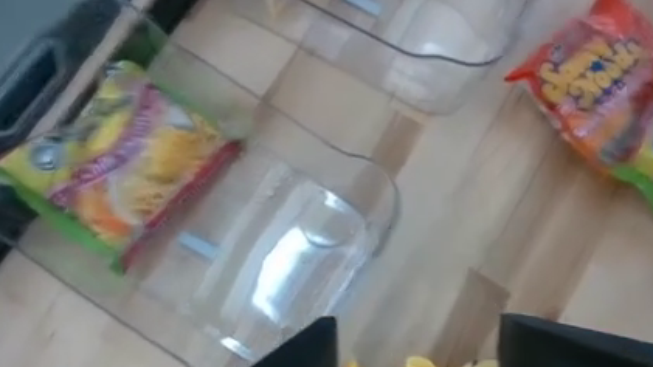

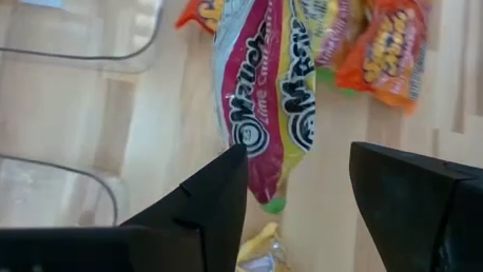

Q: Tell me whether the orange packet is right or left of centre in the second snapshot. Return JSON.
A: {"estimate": "right"}
